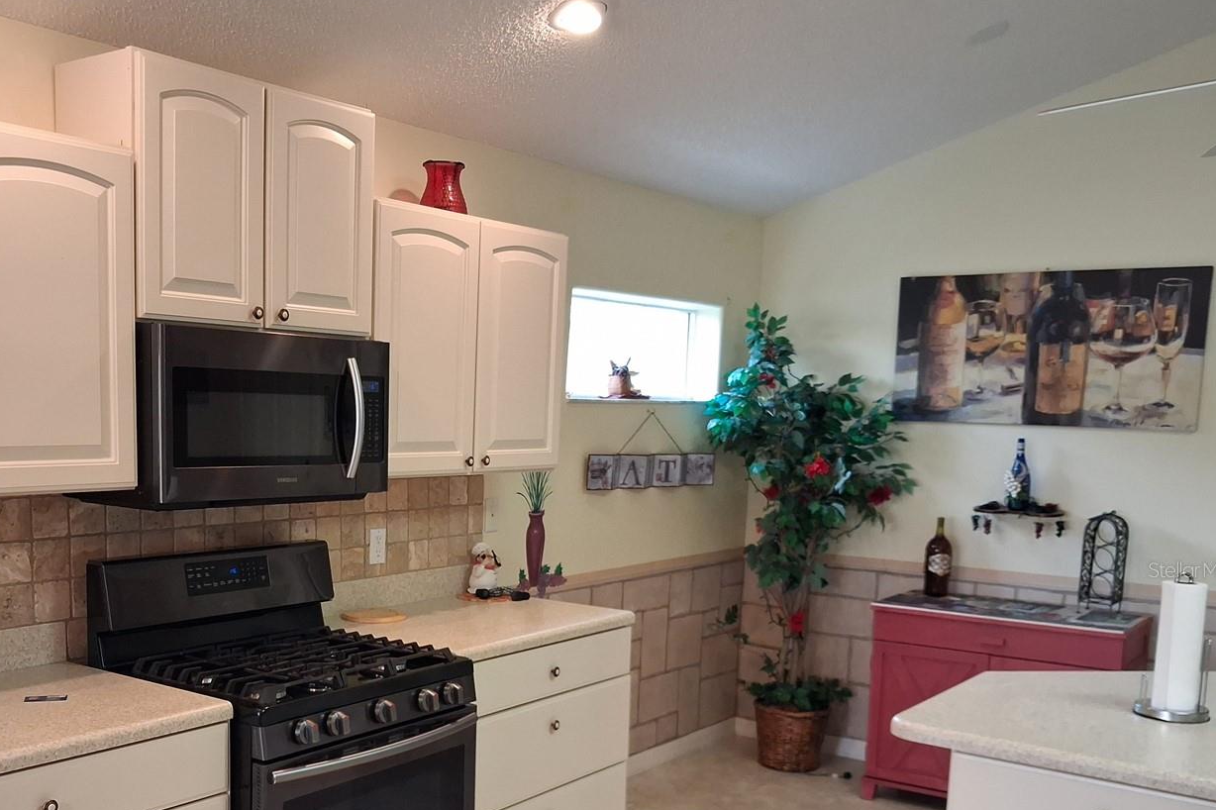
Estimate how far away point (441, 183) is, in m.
3.708
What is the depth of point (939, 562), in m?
5.171
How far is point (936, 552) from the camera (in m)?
5.171
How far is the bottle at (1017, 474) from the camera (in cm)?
496.8
